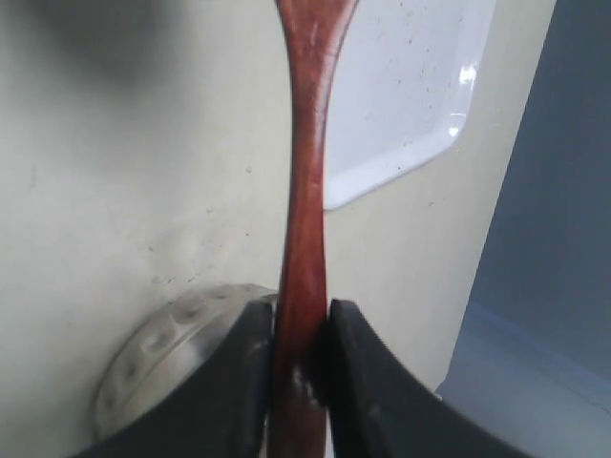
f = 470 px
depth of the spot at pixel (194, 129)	22.0 cm.
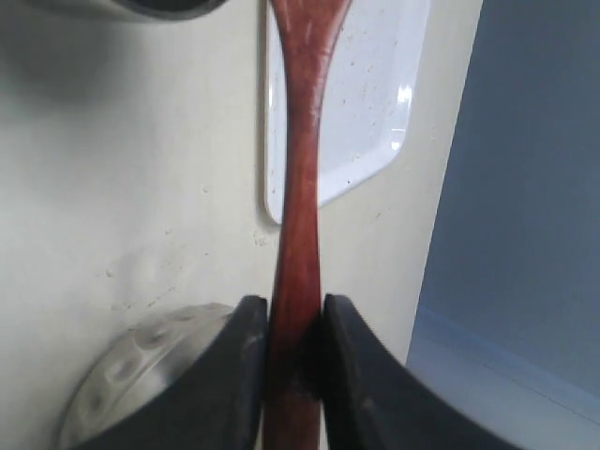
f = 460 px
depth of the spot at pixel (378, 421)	6.6 cm.
